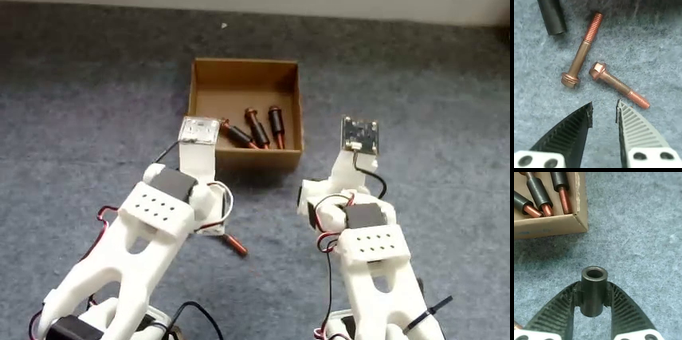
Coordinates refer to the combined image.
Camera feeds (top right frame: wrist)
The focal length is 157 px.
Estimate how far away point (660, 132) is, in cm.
18.6
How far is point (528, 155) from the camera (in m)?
0.07
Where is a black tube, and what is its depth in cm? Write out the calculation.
Pixel: (552, 16)
Opposite edges: (543, 18), (563, 12)
Size in the image = sqrt((563 - 543)**2 + (18 - 12)**2) = 21 px
Physical size ~ 1.8 cm
Depth = focal length * physical size / size in the image = 157 * 1.8 / 21 = 13.5 cm
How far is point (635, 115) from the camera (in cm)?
10.3
